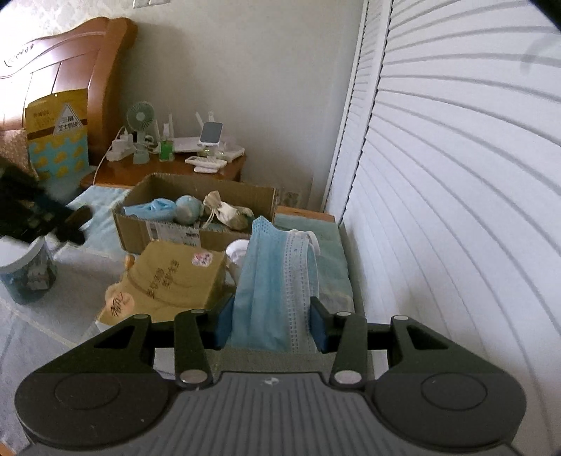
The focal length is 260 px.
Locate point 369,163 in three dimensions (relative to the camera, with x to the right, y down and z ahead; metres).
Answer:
(0.167, -0.132, 0.411)

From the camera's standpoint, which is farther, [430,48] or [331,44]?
[331,44]

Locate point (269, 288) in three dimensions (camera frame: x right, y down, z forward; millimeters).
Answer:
(-1, 24, 130)

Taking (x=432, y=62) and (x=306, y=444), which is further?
(x=432, y=62)

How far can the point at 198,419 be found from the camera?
0.04m

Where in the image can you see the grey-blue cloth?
(21,336)

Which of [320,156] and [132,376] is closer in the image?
[132,376]

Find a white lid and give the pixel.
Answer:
(14, 251)

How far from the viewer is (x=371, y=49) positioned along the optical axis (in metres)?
0.53

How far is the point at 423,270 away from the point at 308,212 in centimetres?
32.2

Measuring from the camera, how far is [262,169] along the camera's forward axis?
3.354 feet

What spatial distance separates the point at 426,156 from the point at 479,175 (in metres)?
0.09

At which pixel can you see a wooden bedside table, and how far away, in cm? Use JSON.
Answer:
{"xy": [140, 172], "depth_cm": 72.7}

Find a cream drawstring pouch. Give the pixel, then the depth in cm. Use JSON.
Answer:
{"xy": [224, 210], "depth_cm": 38.7}

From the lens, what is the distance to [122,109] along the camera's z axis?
2.908ft

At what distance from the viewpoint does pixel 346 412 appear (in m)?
0.04

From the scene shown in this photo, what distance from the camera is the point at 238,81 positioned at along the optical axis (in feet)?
2.73

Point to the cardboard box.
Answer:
[164, 219]

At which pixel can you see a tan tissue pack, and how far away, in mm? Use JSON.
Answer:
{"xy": [168, 276], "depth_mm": 245}

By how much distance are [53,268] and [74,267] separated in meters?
0.04

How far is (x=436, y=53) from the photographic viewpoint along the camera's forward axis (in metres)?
0.18

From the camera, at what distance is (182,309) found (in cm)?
21.7

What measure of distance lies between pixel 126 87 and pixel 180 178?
81.7cm
